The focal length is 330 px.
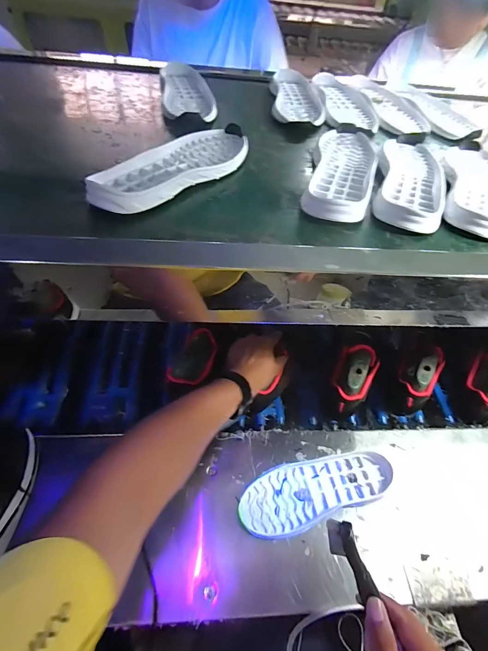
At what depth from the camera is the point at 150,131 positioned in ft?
1.782

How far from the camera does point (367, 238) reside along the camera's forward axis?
1.314ft

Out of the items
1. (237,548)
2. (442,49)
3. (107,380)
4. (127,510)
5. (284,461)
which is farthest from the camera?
(442,49)

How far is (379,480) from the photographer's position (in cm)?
52.3

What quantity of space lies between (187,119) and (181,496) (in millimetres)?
612

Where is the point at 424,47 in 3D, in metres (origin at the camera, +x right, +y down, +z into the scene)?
(0.612, -0.942, 1.122)

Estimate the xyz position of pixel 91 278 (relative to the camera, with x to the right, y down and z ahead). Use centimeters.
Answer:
(-40.6, -12.6, 87.9)

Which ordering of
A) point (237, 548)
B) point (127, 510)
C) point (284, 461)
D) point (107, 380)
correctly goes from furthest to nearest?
point (107, 380) > point (284, 461) > point (237, 548) > point (127, 510)

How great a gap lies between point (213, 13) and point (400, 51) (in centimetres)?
63.7

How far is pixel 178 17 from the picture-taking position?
1060mm

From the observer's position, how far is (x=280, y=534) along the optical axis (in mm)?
472

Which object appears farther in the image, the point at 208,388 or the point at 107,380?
the point at 107,380

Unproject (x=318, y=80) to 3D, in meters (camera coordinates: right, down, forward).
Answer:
(0.163, -0.540, 0.728)

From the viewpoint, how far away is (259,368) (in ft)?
1.690

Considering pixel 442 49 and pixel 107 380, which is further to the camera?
pixel 442 49

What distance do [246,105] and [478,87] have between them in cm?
100.6

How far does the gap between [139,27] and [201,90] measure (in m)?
0.707

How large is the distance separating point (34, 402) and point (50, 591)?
1.559 feet

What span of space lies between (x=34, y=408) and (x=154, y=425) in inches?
14.72

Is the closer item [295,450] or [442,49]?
[295,450]

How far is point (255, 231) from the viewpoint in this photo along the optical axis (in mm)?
400

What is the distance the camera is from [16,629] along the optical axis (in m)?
0.184

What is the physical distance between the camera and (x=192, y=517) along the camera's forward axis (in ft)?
1.606
